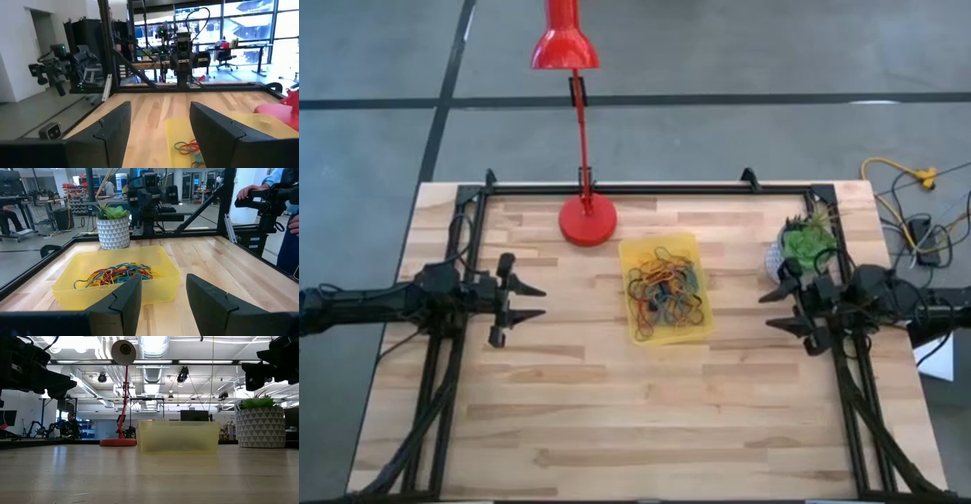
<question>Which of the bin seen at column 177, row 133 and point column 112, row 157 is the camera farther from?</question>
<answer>bin seen at column 177, row 133</answer>
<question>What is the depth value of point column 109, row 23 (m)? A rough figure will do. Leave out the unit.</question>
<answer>0.7</answer>
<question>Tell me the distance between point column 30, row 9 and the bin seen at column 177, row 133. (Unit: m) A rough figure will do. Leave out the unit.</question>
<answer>4.9</answer>
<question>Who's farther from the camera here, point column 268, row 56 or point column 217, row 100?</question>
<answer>point column 268, row 56</answer>
